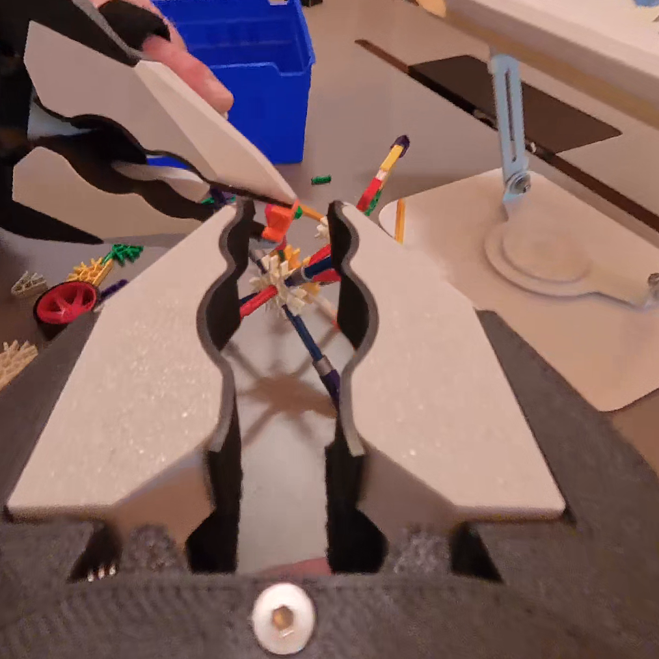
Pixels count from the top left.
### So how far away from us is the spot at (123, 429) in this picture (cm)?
It's roughly 7.3 centimeters from the lens.

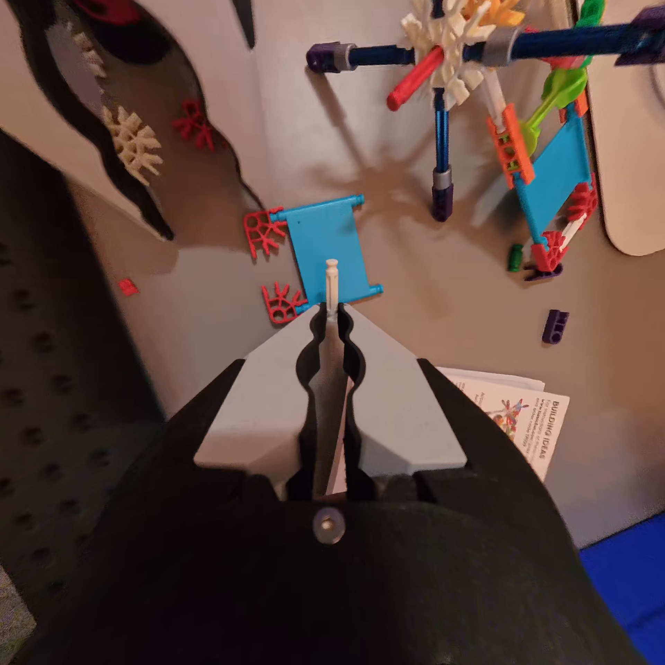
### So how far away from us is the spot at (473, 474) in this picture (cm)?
It's roughly 6.2 centimeters from the lens.

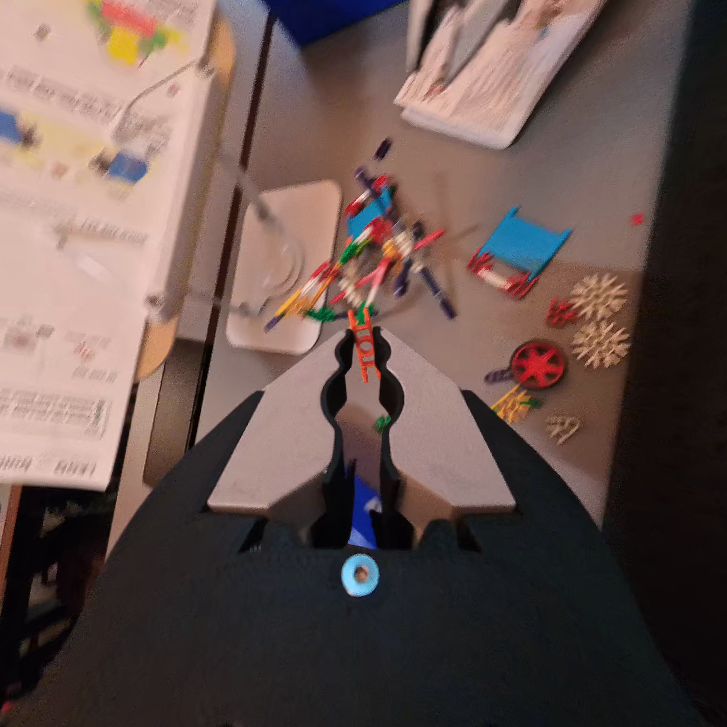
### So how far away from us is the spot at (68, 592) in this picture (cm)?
It's roughly 177.1 centimeters from the lens.

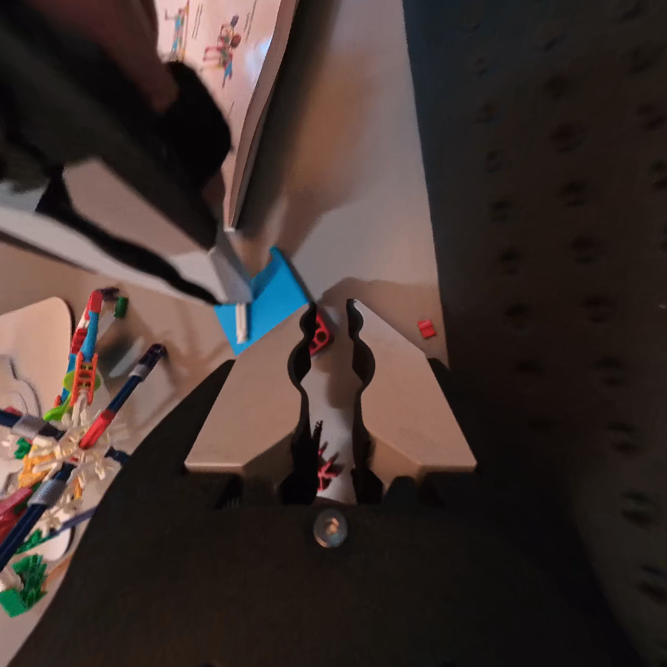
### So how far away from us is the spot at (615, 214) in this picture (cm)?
It's roughly 9.8 centimeters from the lens.

